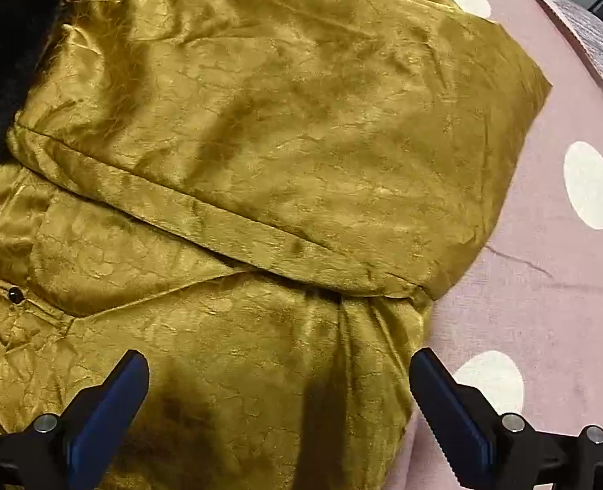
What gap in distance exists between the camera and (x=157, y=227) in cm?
17.8

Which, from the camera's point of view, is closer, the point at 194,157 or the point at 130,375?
the point at 130,375

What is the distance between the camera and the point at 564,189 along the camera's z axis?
0.204 metres

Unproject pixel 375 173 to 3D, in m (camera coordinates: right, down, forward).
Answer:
(0.042, -0.041, 0.187)

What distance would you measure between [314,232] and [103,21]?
0.245 metres

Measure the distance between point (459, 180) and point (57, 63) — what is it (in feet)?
1.005

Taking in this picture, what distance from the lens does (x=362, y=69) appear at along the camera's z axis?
0.646 ft

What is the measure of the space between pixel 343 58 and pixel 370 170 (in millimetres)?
82

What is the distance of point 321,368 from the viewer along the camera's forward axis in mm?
179

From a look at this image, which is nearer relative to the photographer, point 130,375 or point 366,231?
point 130,375

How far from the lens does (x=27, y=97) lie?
0.180 m

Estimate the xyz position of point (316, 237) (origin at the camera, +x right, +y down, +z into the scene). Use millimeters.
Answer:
(8, -4, 177)

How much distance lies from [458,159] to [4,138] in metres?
0.327

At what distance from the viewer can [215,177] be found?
178 mm

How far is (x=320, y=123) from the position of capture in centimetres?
18.7

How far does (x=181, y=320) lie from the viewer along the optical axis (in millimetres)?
174

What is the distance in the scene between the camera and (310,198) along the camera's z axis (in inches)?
7.10

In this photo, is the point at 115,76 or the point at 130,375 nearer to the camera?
the point at 130,375

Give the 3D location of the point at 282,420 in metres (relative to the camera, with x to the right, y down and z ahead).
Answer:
(-0.010, 0.097, 0.171)

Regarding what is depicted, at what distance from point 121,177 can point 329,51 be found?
155 mm

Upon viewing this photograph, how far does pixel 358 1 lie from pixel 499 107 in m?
0.129
